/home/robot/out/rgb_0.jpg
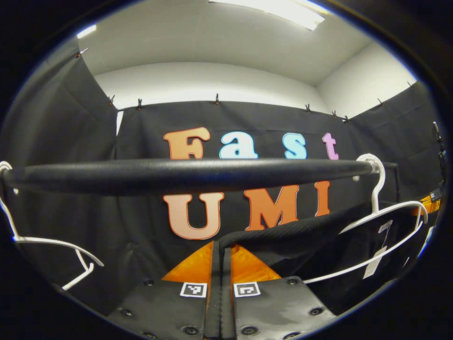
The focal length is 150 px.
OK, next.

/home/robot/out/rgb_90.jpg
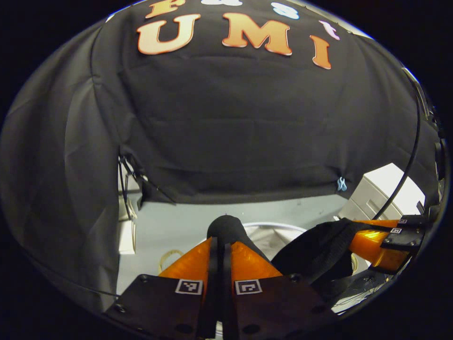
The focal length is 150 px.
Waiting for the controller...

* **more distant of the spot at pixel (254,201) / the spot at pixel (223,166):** The spot at pixel (254,201)
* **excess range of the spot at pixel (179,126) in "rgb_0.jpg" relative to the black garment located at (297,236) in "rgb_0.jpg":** 0.718 m
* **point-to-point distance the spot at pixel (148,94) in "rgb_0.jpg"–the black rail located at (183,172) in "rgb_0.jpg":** 1.932 m
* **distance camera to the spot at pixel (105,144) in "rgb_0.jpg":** 0.652 m
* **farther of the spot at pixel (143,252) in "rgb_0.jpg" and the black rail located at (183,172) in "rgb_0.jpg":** The spot at pixel (143,252) in "rgb_0.jpg"
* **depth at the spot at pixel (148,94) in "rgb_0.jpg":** 1.422 m
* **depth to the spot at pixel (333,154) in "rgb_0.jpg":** 0.914 m
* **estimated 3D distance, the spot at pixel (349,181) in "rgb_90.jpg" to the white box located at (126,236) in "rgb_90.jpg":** 1.808 m
